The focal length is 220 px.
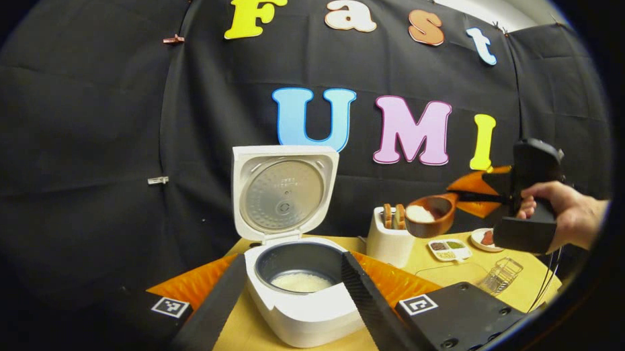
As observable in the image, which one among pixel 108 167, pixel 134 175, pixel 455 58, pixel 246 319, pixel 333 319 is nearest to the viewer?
pixel 333 319

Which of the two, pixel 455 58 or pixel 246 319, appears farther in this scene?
pixel 455 58

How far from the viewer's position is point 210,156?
80.3cm

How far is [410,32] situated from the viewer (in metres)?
0.684

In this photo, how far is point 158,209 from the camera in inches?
28.60

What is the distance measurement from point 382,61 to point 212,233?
112.2cm

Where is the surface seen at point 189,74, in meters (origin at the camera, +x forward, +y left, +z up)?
(0.717, 0.525, 0.493)

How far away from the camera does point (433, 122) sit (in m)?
0.761

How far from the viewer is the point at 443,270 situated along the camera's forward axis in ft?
1.720

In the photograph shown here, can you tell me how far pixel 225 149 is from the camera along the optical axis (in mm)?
787

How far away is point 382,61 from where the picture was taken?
73.4 centimetres

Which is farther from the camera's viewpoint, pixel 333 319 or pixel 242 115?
pixel 242 115

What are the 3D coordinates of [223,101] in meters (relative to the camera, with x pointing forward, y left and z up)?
(0.753, 0.351, 0.335)

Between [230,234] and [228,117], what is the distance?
1.881ft

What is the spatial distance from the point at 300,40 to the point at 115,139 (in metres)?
0.840

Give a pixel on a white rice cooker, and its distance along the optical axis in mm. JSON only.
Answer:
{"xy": [303, 315], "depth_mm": 226}

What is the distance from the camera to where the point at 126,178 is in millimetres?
562

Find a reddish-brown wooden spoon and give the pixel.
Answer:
(429, 215)

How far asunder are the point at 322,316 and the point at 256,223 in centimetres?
27.6
